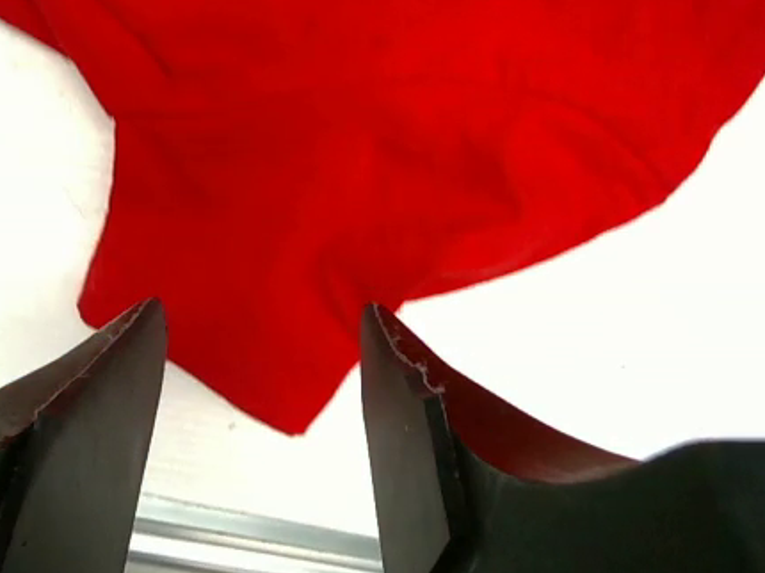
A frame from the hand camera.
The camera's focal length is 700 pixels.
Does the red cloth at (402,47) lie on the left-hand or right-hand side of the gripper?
right
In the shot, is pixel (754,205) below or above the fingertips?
above
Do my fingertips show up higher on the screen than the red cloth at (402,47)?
no
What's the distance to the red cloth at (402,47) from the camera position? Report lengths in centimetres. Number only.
24
